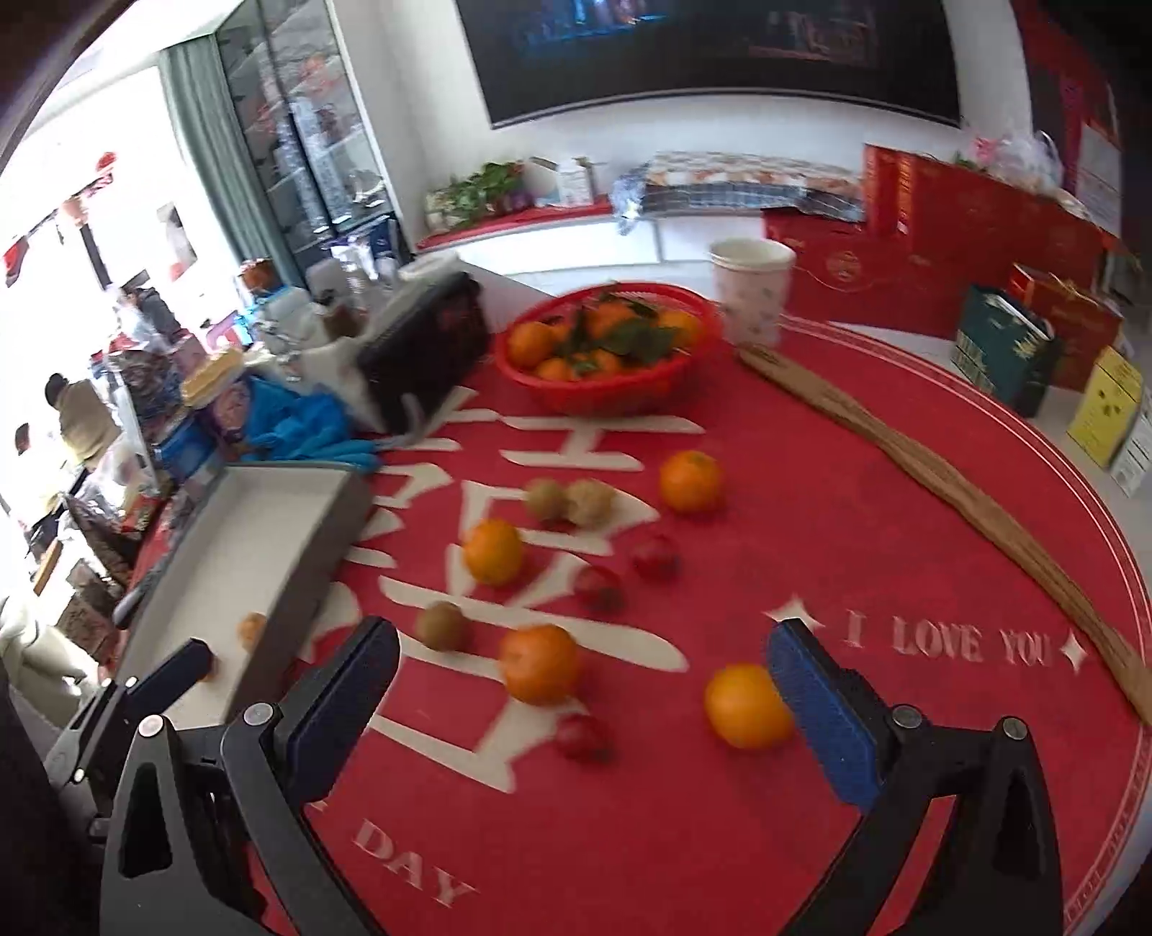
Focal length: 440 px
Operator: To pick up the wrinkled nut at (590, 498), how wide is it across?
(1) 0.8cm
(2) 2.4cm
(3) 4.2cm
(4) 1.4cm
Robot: 2
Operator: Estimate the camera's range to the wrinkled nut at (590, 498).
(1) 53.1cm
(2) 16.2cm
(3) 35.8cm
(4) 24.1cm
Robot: 4
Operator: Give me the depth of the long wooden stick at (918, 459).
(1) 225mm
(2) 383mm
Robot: 1
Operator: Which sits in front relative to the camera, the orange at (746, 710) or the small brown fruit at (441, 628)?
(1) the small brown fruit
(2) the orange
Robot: 2
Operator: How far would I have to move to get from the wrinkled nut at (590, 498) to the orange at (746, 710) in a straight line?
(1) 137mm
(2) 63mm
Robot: 1
